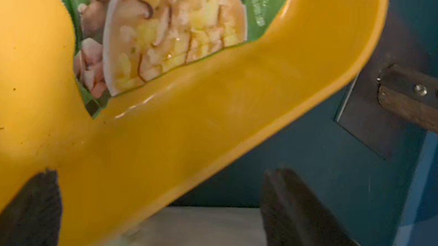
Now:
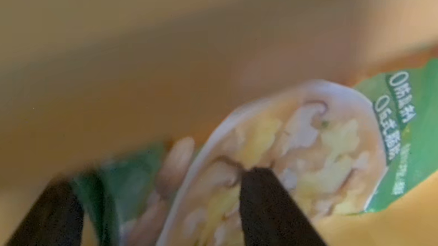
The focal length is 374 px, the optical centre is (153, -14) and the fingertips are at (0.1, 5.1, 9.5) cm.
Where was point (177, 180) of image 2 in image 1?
out of view
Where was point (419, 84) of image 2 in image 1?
out of view
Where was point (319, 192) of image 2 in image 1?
[206, 25]
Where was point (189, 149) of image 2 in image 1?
out of view
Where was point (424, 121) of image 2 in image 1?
out of view
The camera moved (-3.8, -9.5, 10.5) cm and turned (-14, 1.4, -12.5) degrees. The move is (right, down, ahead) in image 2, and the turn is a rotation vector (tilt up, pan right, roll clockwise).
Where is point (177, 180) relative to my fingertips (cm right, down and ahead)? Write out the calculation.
In image 1: out of view, so can't triangulate
Depth ~ 9.5 cm
Right of the camera ~ 0.6 cm
Down from the camera ~ 4.6 cm
From the fingertips = (right, down, depth) - fingertips = (0.6, 4.6, 9.5) - (0.1, 5.1, 9.5) = (0.5, -0.5, 0.0) cm
Between the fingers? yes
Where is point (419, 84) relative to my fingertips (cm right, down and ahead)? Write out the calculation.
In image 1: out of view, so can't triangulate
Depth ~ 12.6 cm
Right of the camera ~ 9.0 cm
Down from the camera ~ 3.1 cm
From the fingertips = (right, down, depth) - fingertips = (9.0, 3.1, 12.6) - (0.1, 5.1, 9.5) = (8.9, -2.0, 3.1) cm
Between the fingers? no
